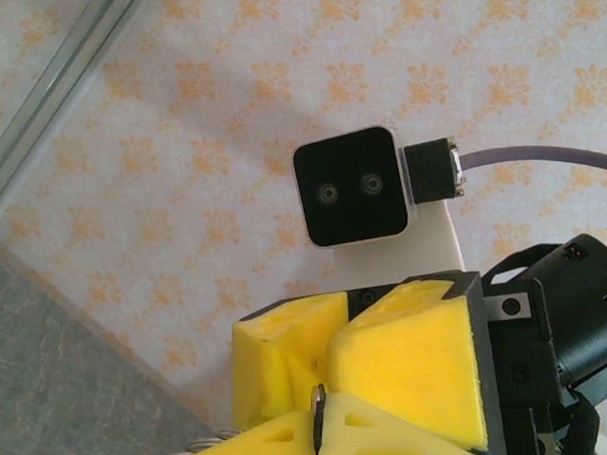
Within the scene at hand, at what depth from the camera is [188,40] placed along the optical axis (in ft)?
1.961

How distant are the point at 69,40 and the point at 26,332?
1.154ft

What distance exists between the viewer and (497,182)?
1.952ft

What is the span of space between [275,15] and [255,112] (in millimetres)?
114

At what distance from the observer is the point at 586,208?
0.589 metres

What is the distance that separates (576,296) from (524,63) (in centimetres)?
43.1

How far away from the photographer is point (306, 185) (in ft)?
0.639

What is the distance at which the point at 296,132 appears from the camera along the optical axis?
610mm

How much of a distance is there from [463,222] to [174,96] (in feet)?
1.303

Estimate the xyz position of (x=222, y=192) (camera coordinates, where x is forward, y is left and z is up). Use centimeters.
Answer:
(64.0, 10.5, 4.5)

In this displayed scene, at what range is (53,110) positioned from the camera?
62.0cm

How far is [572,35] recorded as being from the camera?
0.545 m

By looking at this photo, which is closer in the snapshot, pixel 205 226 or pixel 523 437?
pixel 523 437

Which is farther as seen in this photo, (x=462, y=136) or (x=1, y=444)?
(x=462, y=136)

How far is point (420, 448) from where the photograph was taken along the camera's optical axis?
0.070 metres

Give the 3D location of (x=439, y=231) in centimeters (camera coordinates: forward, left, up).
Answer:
(18.3, -5.1, -0.1)
